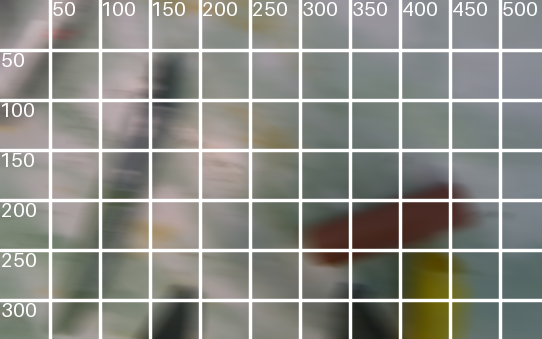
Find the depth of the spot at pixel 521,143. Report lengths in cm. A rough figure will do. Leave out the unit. 8
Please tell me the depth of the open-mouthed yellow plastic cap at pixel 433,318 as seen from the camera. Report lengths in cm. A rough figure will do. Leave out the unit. 10
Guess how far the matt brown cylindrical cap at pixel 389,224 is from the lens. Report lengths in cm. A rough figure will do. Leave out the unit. 9
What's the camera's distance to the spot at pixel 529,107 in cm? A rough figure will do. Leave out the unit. 8
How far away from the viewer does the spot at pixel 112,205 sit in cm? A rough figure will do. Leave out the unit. 11
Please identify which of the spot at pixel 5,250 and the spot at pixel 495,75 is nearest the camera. spot at pixel 495,75
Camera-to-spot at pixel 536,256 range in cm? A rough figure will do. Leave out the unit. 9
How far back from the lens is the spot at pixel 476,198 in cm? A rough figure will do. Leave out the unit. 9
